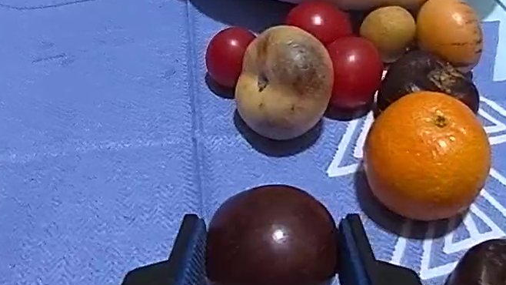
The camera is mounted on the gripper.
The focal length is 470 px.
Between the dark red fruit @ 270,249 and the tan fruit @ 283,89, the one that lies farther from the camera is the tan fruit.
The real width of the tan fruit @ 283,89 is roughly 0.04 m.
